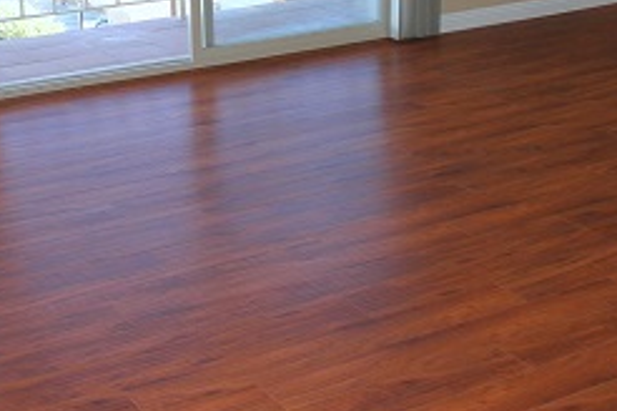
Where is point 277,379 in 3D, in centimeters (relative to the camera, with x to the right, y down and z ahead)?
(-8, 44, 334)

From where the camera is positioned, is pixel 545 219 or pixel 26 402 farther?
pixel 545 219

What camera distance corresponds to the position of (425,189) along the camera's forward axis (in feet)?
15.2

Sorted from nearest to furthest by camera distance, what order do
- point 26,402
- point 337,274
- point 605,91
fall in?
point 26,402
point 337,274
point 605,91

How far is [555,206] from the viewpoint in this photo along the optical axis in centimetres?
447

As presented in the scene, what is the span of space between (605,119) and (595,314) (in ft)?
6.22

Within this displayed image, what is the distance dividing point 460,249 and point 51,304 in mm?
1285

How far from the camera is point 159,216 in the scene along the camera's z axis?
4.41m

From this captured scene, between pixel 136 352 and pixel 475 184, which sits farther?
pixel 475 184

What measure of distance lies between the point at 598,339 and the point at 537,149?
1.62m

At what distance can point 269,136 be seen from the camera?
5.22 meters

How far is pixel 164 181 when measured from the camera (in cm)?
474

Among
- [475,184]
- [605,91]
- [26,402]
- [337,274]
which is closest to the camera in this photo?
[26,402]

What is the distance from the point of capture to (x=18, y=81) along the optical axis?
5845 millimetres

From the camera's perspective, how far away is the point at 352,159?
16.2 feet

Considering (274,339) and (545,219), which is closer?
(274,339)

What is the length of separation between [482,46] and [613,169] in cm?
190

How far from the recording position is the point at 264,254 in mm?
4092

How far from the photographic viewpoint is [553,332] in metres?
3.59

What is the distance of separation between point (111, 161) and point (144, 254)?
0.93m

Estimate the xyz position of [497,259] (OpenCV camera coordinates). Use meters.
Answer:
(0.58, 0.16, 4.05)

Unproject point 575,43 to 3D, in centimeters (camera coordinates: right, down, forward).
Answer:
(136, -82, 660)

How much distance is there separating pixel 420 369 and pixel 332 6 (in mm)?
3627
